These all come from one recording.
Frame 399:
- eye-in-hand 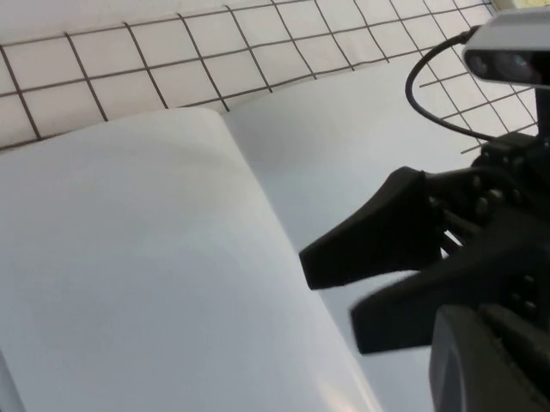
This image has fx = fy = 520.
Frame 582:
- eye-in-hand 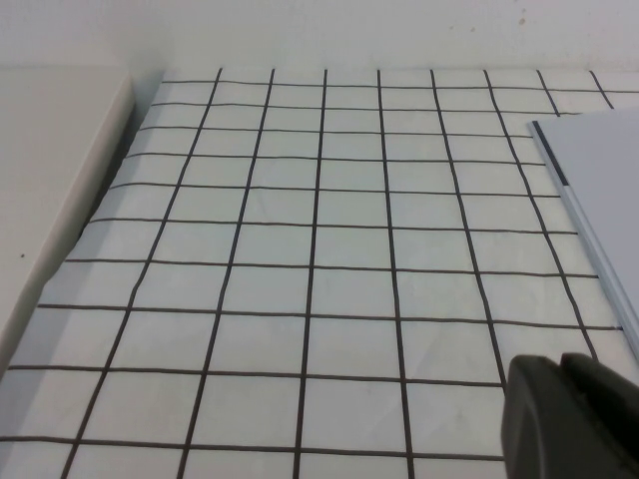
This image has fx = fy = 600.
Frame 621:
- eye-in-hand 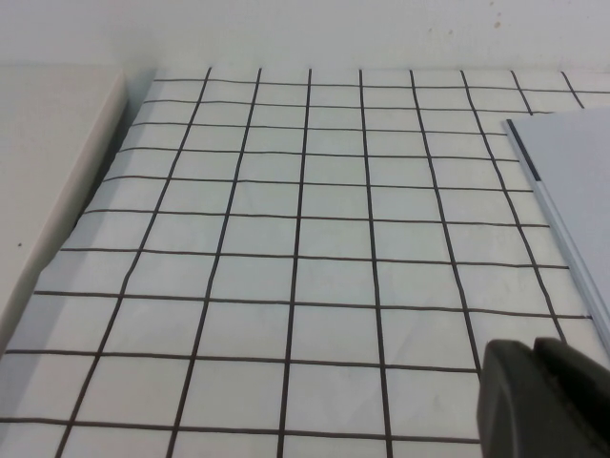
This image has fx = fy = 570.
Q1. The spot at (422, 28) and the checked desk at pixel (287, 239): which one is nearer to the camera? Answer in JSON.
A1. {"value": "checked desk at pixel (287, 239)"}

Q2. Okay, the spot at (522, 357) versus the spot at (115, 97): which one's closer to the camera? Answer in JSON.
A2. {"value": "spot at (522, 357)"}

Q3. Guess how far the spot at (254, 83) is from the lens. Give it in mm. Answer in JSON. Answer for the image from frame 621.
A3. {"value_mm": 560}

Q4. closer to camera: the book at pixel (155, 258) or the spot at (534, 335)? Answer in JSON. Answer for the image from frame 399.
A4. {"value": "spot at (534, 335)"}

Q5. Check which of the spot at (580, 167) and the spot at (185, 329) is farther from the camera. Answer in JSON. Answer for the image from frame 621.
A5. {"value": "spot at (580, 167)"}

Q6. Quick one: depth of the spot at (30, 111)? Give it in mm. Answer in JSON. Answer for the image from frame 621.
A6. {"value_mm": 518}

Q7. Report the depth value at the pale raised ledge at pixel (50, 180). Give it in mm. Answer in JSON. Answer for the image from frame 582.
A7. {"value_mm": 444}

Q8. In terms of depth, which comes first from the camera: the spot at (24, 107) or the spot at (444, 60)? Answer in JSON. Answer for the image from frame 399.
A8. {"value": "spot at (24, 107)"}

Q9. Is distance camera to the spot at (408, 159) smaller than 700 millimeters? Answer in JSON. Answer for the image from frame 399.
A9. {"value": true}

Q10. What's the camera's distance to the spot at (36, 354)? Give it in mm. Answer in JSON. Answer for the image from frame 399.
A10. {"value_mm": 329}

